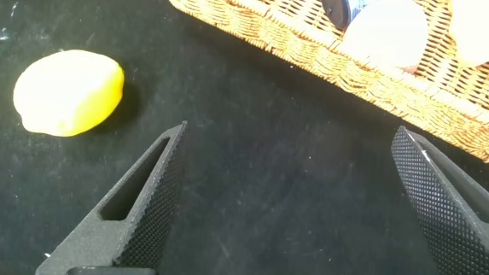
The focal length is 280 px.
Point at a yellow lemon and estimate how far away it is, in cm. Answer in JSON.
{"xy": [68, 92], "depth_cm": 22.5}
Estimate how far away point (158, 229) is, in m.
0.091
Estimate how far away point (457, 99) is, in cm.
19.4
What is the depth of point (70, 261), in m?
0.068
